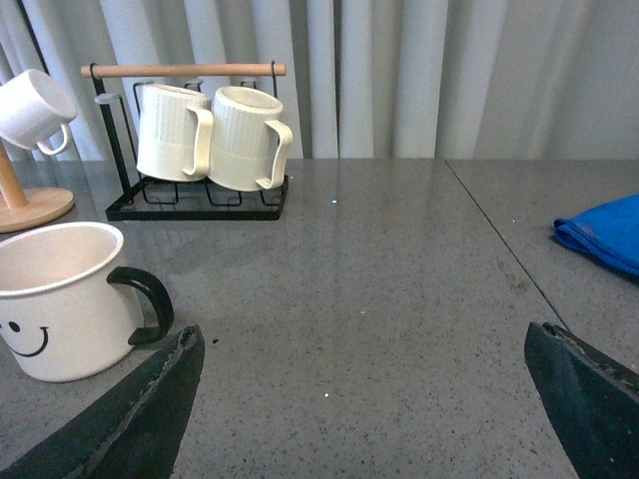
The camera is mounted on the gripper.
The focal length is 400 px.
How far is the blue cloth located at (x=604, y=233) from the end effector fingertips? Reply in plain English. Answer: Estimated at 415mm.
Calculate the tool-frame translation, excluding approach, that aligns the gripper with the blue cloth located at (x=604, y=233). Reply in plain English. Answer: Move the gripper 282mm to the right and 122mm down.
